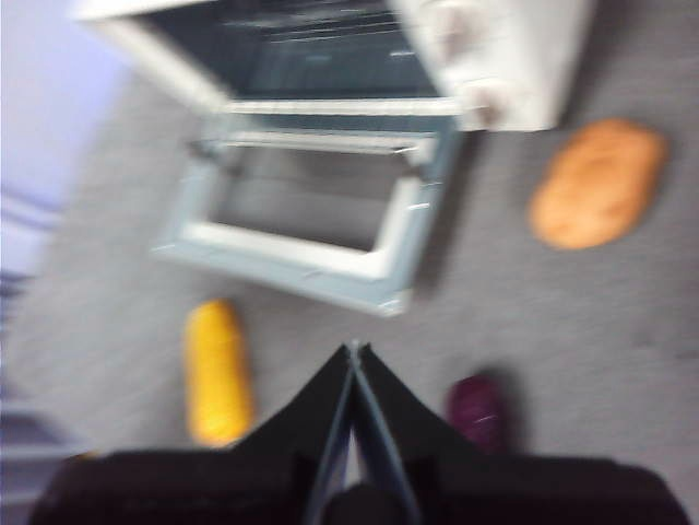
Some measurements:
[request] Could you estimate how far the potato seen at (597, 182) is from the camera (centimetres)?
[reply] approx. 30.9 centimeters
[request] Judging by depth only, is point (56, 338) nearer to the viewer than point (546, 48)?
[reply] nope
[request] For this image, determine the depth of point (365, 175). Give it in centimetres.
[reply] approx. 46.9 centimeters
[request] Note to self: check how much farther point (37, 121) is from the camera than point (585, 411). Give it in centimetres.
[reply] approx. 90.0 centimeters
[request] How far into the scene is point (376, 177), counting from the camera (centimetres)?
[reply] approx. 46.2 centimeters
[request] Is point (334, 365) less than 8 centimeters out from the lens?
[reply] nope
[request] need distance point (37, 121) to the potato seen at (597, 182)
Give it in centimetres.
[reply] approx. 135.0 centimeters
